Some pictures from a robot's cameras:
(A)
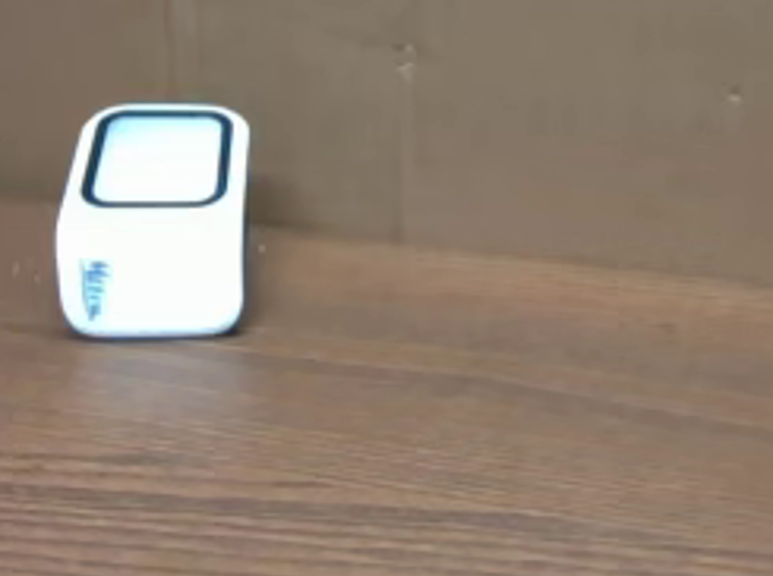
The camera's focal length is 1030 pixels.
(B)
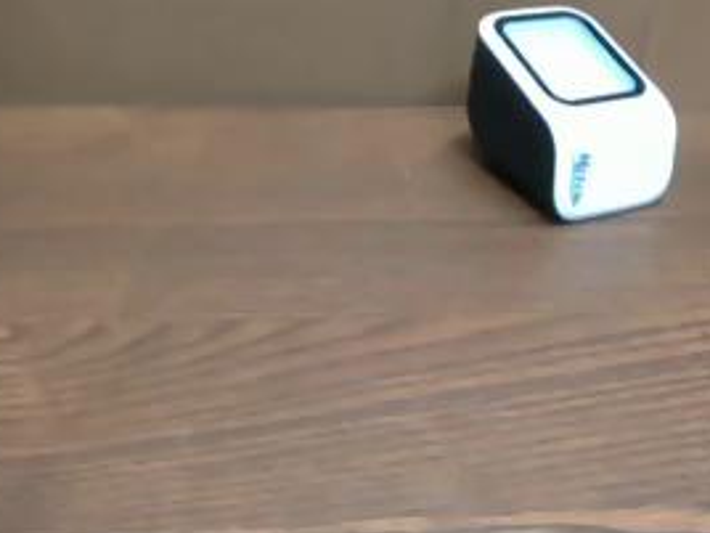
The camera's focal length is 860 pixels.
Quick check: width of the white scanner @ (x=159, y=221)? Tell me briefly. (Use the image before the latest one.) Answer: The white scanner @ (x=159, y=221) is roughly 89 millimetres across.
